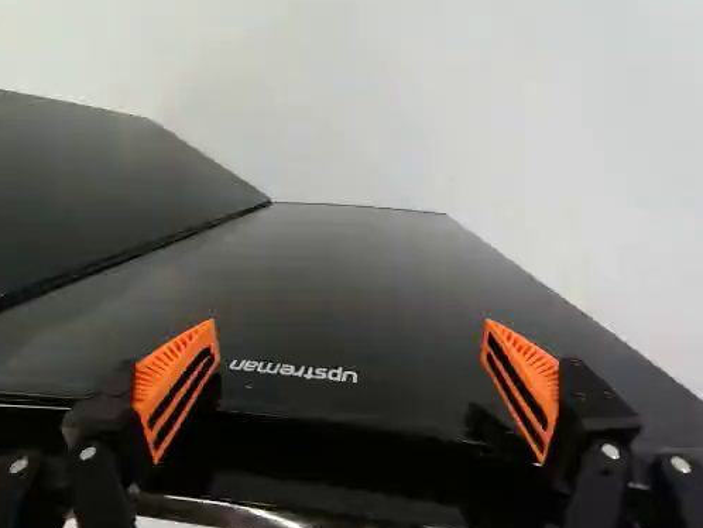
please estimate depth for pixel [85, 133]
(in centimeters)
=> 55.7 centimetres
Please compare pixel [665, 79] and pixel [43, 112] and say which is nearer to the camera.
=> pixel [43, 112]
Does pixel [10, 115] appear closer to the camera than pixel [381, 13] in this picture?
=> yes
Depth of pixel [429, 99] from the viewer? (in centimeters)
=> 79.5 centimetres
I'd like to know the distance between pixel [630, 146] and pixel [85, 133]. (in centimeters)
=> 112.3 centimetres
Find the depth of pixel [630, 146]. (in centimeters)
=> 77.8 centimetres
what is distance between pixel [381, 13] and pixel [429, 99]
(in centimeters)
=> 22.0 centimetres
